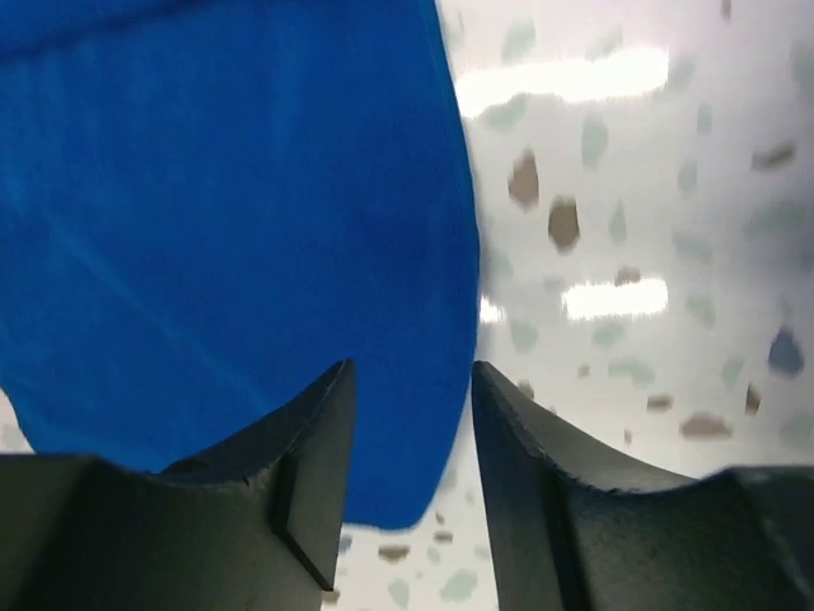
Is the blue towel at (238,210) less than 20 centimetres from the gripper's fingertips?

Yes

